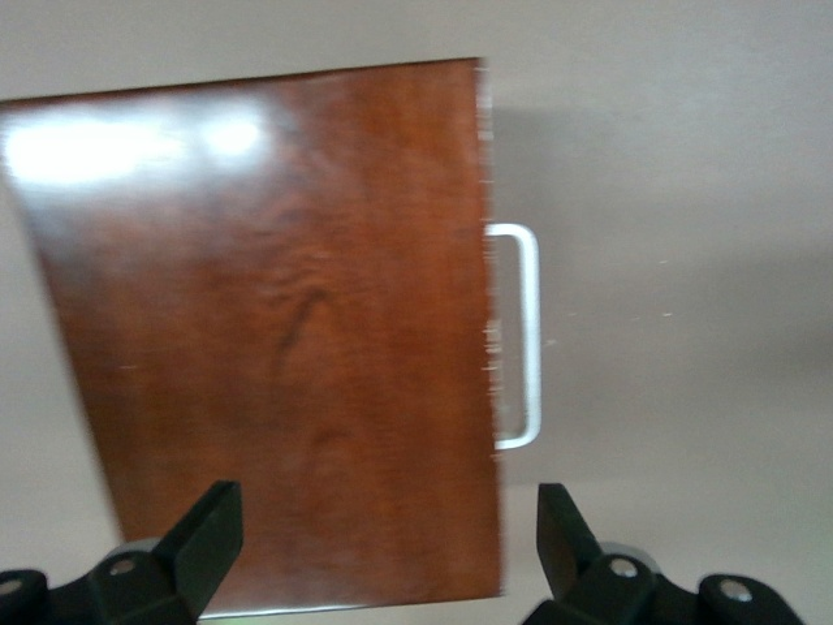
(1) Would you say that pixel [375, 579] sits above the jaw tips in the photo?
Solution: No.
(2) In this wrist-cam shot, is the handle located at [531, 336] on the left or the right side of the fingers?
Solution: The handle located at [531, 336] lies to the gripper's right.
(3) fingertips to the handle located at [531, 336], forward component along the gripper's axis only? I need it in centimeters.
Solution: The approach-axis offset between the TCP and the handle located at [531, 336] is 35.5 cm.
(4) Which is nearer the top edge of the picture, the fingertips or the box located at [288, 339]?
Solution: The box located at [288, 339] is nearer the top of the picture than the fingertips.
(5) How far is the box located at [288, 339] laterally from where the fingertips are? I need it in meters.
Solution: Relative to the jaws, the side-to-side position of the box located at [288, 339] is 0.067 m left.
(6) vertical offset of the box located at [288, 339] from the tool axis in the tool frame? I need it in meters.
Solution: The TCP, moving up or down in the tool frame to center on the box located at [288, 339], needs to go 0.038 m up.
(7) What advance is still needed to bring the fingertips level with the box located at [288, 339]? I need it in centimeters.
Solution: The approach depth from the fingertips to the box located at [288, 339] is about 13.4 cm.
